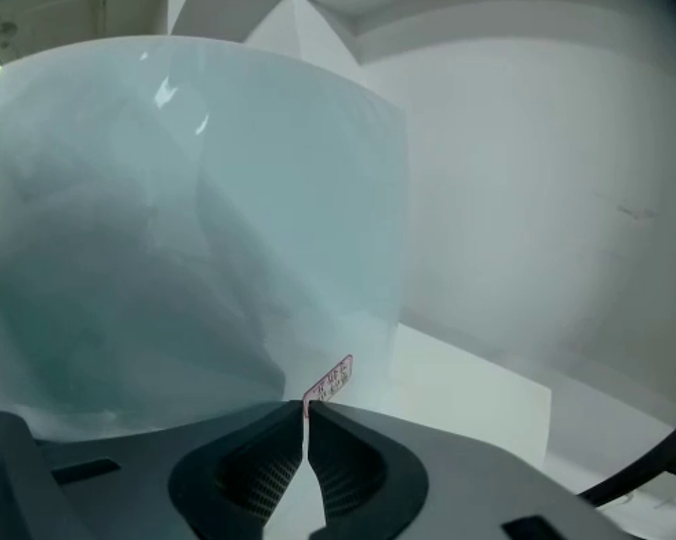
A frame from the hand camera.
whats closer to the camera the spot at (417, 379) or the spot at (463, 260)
spot at (417, 379)
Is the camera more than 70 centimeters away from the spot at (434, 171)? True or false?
False
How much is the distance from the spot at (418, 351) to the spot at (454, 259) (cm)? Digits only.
24.8
